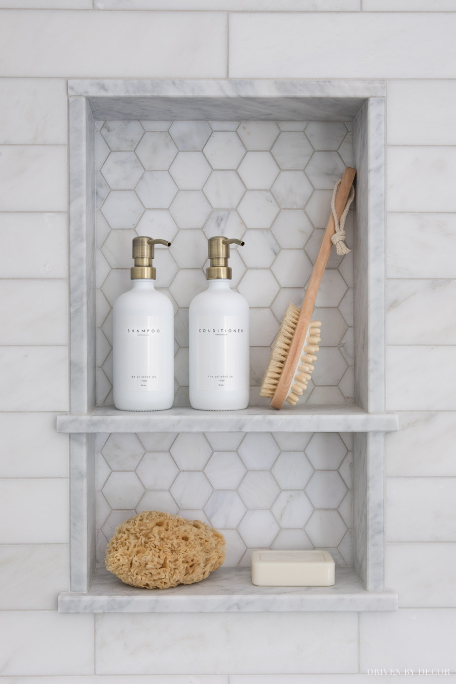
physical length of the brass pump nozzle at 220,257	5 cm
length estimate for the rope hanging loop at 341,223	10 cm
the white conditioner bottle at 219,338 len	21 cm
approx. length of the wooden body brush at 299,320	31 cm
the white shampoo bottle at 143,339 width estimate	7 cm
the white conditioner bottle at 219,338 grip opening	7 cm
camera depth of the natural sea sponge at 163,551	92 cm
